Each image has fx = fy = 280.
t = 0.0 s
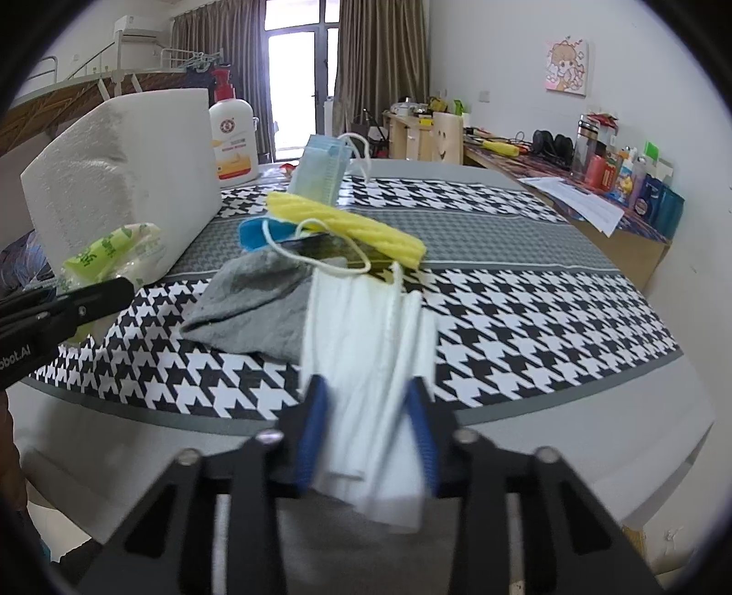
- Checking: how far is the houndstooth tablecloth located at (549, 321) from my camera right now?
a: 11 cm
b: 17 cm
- b: 17 cm
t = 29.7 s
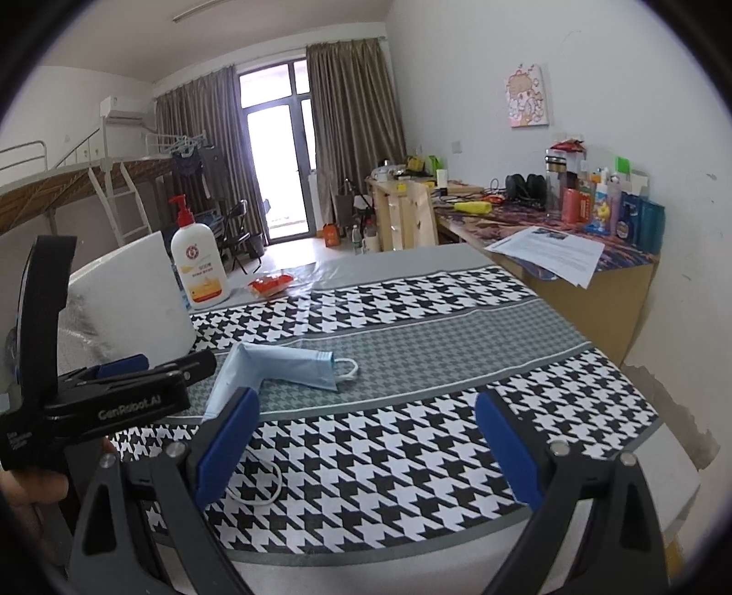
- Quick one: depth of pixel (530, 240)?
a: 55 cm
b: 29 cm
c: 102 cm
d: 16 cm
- a: 55 cm
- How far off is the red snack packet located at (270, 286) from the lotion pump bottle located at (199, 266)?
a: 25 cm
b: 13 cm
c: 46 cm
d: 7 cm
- b: 13 cm
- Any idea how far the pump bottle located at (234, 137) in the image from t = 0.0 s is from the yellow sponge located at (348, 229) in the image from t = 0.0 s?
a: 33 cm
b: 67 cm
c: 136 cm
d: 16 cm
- a: 33 cm
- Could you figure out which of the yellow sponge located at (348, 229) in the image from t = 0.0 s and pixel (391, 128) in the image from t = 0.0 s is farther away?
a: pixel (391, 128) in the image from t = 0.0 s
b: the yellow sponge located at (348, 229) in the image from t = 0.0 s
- a: pixel (391, 128) in the image from t = 0.0 s
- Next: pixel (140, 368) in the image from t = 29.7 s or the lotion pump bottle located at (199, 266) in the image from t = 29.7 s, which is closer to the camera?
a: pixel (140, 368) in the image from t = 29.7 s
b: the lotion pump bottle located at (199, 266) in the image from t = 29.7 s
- a: pixel (140, 368) in the image from t = 29.7 s
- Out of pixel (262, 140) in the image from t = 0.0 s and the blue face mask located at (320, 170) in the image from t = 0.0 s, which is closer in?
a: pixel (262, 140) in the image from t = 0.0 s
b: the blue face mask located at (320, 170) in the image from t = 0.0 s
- b: the blue face mask located at (320, 170) in the image from t = 0.0 s
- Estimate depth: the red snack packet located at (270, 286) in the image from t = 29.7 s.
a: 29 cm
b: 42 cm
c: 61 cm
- b: 42 cm
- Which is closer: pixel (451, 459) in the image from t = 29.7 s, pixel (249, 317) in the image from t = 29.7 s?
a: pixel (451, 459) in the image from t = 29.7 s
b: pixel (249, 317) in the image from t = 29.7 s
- a: pixel (451, 459) in the image from t = 29.7 s
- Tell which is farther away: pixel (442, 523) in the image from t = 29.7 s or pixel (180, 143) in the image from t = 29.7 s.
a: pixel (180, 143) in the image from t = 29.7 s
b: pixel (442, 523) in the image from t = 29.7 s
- a: pixel (180, 143) in the image from t = 29.7 s
